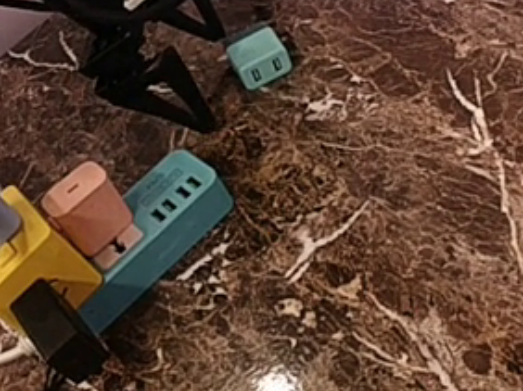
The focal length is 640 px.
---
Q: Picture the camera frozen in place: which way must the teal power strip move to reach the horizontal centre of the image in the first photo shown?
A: right
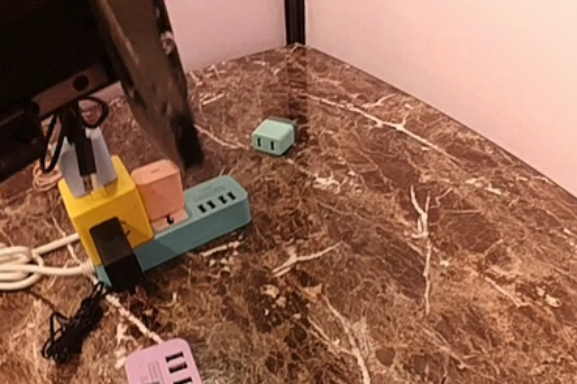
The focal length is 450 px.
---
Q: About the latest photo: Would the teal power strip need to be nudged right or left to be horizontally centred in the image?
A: right
